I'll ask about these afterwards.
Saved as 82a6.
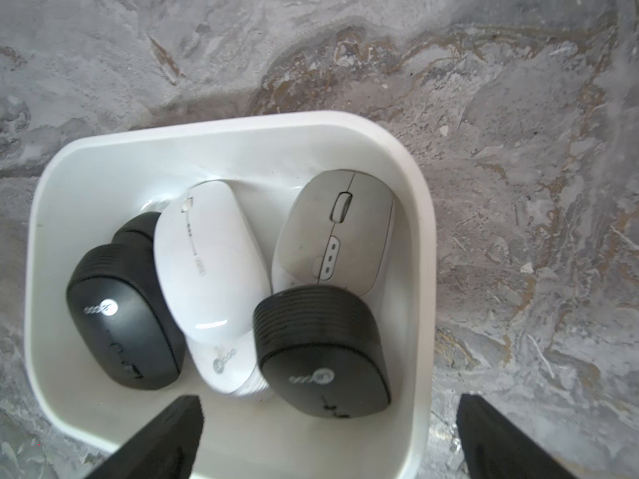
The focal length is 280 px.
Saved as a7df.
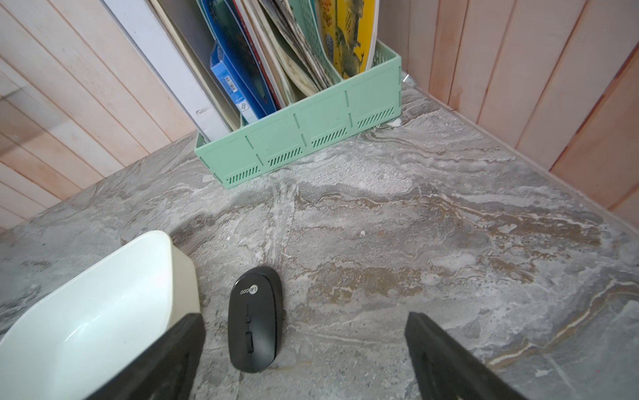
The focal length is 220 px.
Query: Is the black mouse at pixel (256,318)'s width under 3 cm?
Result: No
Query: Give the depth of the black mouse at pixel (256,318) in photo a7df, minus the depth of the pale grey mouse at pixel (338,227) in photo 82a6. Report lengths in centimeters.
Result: 8.2 cm
